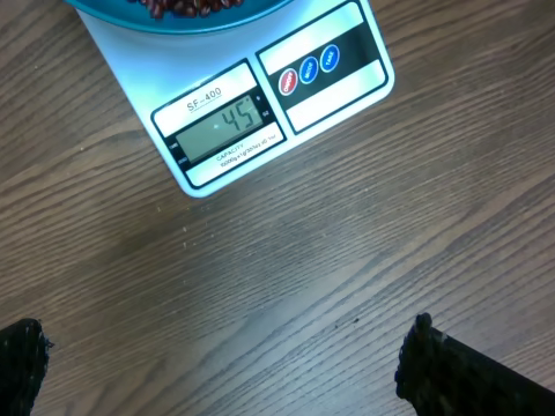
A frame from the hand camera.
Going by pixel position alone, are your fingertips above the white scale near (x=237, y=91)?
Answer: No.
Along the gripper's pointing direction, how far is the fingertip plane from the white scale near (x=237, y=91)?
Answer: About 0.167m.
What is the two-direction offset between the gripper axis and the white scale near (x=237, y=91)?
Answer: Right by 0.004m and up by 0.035m.
